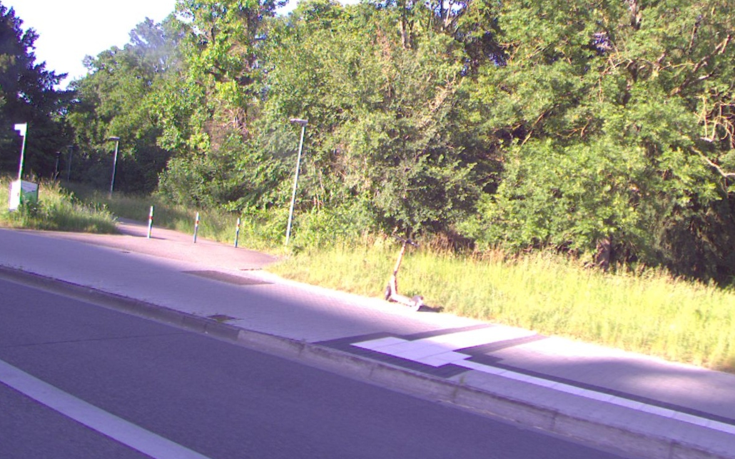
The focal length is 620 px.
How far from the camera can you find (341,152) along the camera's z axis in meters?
21.4

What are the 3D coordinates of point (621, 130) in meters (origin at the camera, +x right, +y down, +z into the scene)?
(8.25, -3.10, 19.34)

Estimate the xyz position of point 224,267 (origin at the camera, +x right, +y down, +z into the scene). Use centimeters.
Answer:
(-325, 85, 1459)

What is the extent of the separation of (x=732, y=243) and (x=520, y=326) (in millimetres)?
24732

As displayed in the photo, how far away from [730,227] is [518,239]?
18.0m

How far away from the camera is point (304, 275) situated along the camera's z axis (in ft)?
45.1

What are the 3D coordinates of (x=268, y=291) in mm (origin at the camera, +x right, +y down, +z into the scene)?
(-1744, 1075, 11336)

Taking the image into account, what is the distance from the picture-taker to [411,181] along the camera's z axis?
2051 centimetres

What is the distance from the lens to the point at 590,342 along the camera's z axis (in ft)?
31.4

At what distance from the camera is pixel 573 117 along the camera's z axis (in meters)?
19.0

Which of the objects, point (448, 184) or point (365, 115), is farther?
point (365, 115)

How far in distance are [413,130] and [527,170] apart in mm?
4230

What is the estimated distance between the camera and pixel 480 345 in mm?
8197

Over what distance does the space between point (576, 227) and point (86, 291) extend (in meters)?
15.7

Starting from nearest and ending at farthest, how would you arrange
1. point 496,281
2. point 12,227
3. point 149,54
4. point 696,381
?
point 696,381
point 496,281
point 12,227
point 149,54

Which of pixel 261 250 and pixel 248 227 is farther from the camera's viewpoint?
pixel 248 227

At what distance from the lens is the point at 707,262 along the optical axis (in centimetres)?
2933

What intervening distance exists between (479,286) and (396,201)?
30.0 feet

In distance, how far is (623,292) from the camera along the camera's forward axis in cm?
1276

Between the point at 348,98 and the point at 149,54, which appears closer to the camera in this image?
the point at 348,98

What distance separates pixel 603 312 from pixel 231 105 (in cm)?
2756

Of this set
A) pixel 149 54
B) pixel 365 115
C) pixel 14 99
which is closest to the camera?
pixel 365 115

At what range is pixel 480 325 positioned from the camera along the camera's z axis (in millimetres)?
10119
